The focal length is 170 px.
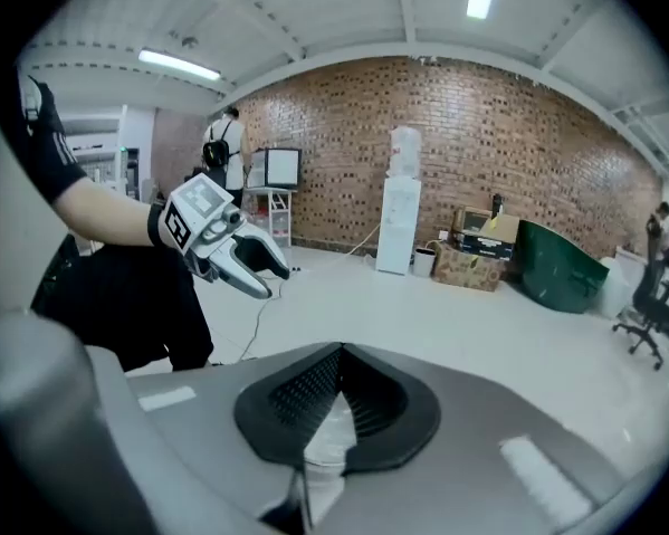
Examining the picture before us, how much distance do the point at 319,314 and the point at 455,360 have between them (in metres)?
0.720

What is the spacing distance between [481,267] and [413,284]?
2.080 feet

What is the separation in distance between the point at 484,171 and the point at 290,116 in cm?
240.0

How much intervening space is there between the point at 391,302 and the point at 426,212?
3.633 ft

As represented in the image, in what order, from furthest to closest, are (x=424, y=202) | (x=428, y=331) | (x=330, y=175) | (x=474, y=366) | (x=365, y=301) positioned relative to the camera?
(x=330, y=175) → (x=424, y=202) → (x=365, y=301) → (x=428, y=331) → (x=474, y=366)

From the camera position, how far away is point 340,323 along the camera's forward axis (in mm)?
872

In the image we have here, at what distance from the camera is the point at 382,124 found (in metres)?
1.420

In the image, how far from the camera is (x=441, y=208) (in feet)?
4.878

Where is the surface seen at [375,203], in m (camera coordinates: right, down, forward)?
(0.455, -0.706, 1.760)

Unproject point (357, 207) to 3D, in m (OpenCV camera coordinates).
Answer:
(0.267, -0.695, 1.856)

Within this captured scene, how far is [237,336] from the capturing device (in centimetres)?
72.6

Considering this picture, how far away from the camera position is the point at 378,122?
142.6 cm

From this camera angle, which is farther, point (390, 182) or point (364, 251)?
point (364, 251)

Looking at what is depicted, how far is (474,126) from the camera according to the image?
3.443 feet

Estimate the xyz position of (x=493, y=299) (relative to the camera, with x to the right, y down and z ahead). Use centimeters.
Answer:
(128.3, 27.7, 104.3)

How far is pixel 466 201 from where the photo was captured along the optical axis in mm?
1355

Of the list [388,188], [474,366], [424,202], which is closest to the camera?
[474,366]

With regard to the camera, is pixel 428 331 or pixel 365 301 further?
pixel 365 301

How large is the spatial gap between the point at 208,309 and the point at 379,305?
1.058m

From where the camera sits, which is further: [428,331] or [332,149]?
[332,149]

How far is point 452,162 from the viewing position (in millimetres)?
1284

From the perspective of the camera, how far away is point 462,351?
640 mm

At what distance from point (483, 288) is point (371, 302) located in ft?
3.562
